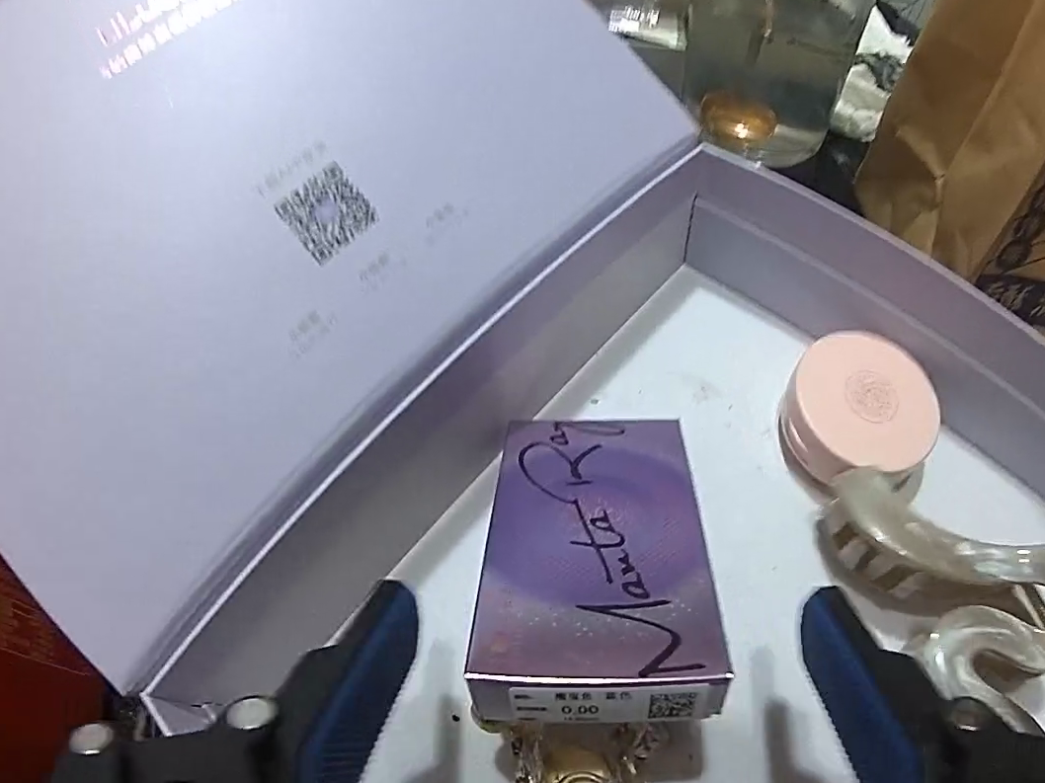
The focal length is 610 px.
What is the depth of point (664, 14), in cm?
20.2
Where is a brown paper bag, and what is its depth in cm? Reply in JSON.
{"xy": [1037, 140], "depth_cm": 12.2}
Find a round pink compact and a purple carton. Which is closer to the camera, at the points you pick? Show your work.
Round pink compact: at (861, 404), depth ~ 17.1 cm
Purple carton: at (598, 617), depth ~ 11.7 cm
Comparison: 11.7 < 17.1
Closer to the camera: purple carton
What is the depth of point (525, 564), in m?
0.128
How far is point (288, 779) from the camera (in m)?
0.061
